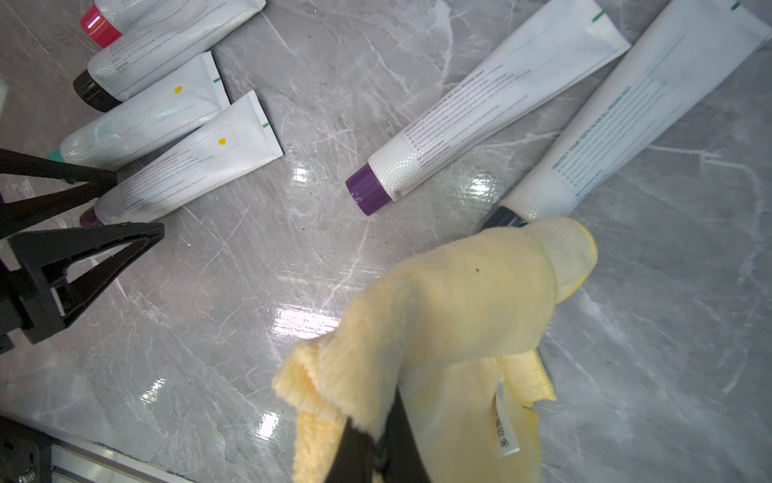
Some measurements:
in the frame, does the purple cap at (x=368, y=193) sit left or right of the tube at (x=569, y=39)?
left

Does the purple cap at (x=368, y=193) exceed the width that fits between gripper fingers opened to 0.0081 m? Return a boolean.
true

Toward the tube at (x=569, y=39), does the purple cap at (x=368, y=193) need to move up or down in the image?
up

